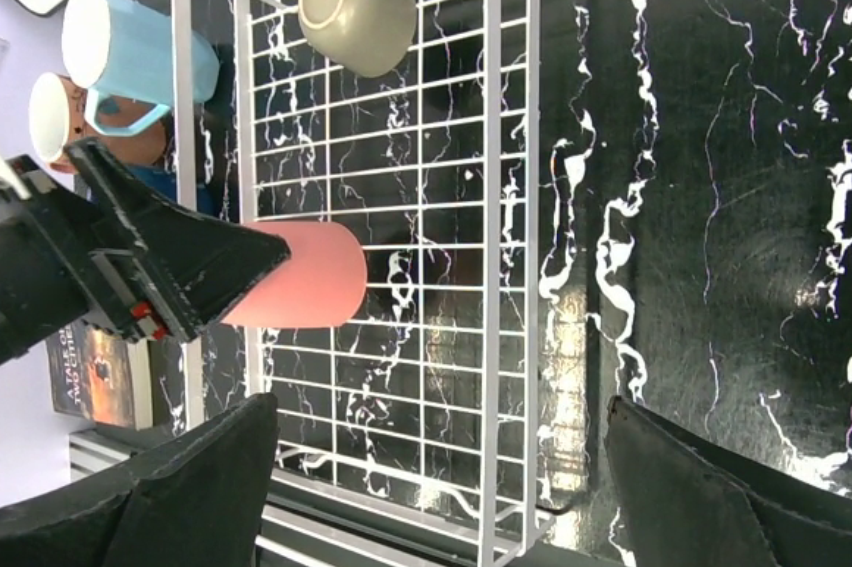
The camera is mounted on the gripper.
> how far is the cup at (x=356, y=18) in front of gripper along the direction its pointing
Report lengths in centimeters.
It's 28.5 centimeters.
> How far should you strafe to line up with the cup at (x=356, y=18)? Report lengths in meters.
0.051 meters left.
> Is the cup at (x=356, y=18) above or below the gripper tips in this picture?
The cup at (x=356, y=18) appears above the gripper tips in the picture.
